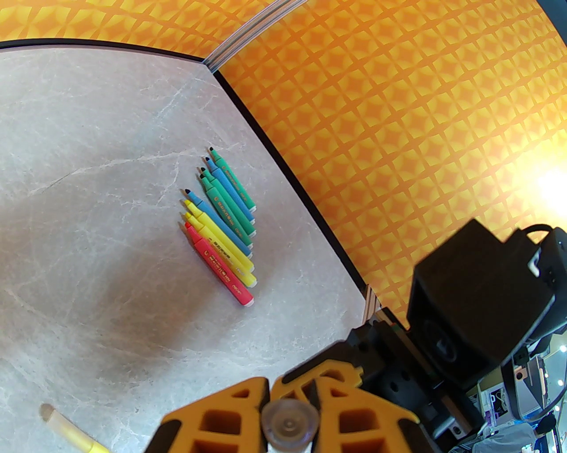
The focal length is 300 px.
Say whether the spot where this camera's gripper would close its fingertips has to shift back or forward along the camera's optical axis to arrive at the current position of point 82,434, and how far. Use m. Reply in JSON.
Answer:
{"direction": "forward", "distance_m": 0.038}

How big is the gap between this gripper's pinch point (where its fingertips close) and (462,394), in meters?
0.115

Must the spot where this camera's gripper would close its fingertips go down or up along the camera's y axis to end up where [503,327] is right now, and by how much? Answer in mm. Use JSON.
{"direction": "up", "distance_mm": 21}

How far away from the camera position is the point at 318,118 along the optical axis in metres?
0.662

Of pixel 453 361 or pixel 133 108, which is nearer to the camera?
pixel 453 361

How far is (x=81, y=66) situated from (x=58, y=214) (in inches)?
9.65

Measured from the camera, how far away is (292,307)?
43.4 cm

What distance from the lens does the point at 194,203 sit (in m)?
0.356

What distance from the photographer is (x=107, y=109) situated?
0.300 metres

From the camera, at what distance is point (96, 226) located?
235mm

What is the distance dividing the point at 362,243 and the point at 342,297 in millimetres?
196

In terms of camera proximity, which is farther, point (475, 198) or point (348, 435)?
point (475, 198)

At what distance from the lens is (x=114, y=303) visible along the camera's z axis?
0.716 ft

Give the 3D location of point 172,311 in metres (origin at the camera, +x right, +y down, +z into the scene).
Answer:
(-0.105, 0.070, 0.265)

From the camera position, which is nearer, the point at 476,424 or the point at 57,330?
the point at 476,424

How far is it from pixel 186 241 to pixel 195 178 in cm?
10.6

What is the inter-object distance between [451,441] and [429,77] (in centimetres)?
68.9

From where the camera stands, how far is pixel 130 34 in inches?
15.02

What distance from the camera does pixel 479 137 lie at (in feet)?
1.802

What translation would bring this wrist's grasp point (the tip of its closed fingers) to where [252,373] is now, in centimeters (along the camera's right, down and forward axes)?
(-2.7, 10.5, 21.5)

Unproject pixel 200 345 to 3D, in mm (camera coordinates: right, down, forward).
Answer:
(-80, 106, 272)

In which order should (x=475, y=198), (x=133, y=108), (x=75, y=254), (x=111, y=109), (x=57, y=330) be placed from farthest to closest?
(x=475, y=198), (x=133, y=108), (x=111, y=109), (x=75, y=254), (x=57, y=330)

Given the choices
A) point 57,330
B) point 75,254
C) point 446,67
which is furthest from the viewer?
point 446,67

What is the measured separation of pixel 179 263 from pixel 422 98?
2.008 ft

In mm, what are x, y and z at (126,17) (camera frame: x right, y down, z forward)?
(-265, -374, 331)

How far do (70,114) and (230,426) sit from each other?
34.8 centimetres

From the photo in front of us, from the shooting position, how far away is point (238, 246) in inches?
14.83
